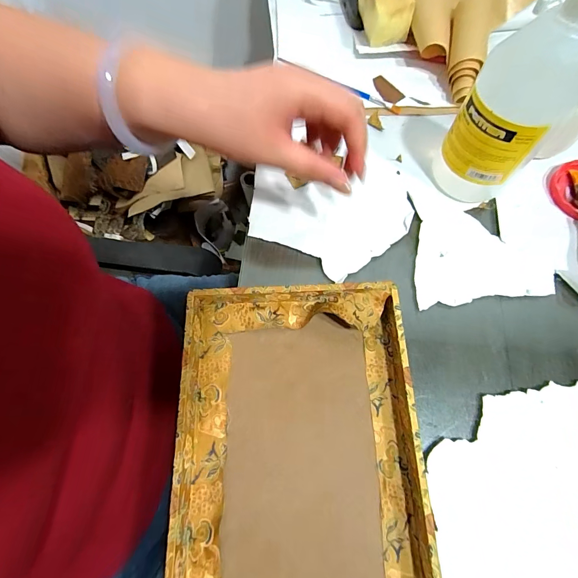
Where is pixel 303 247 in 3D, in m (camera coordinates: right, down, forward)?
(0.014, -0.040, 0.327)

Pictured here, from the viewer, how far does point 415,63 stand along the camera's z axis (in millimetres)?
400

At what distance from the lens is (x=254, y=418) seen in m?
0.276

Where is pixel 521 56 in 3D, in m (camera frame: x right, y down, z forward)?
(0.165, -0.165, 0.233)

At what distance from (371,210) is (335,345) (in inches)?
5.67

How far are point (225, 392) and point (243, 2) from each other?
68.8cm

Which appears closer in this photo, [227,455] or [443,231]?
[227,455]

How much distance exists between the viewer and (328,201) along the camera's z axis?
347 mm

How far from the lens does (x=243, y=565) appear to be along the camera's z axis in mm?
239

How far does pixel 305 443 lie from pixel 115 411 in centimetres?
15.3

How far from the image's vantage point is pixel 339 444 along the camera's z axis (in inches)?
10.41

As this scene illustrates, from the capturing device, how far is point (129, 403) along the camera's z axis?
0.298 meters

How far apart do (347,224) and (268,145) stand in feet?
0.416

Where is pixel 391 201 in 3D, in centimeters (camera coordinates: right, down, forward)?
(10.5, -8.9, 34.2)

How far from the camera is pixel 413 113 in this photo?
379 mm

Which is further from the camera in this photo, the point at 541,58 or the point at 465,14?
the point at 465,14

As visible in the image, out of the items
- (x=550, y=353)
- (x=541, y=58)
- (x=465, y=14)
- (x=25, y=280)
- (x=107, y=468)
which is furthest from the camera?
(x=465, y=14)

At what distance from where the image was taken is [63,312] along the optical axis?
217 millimetres

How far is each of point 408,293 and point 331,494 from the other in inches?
6.97

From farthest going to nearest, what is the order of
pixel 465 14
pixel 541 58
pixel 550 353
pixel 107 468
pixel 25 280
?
pixel 465 14 > pixel 550 353 > pixel 107 468 > pixel 541 58 > pixel 25 280

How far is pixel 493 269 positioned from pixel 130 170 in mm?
738

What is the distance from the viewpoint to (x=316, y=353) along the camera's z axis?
291 millimetres

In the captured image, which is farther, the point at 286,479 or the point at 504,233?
the point at 504,233
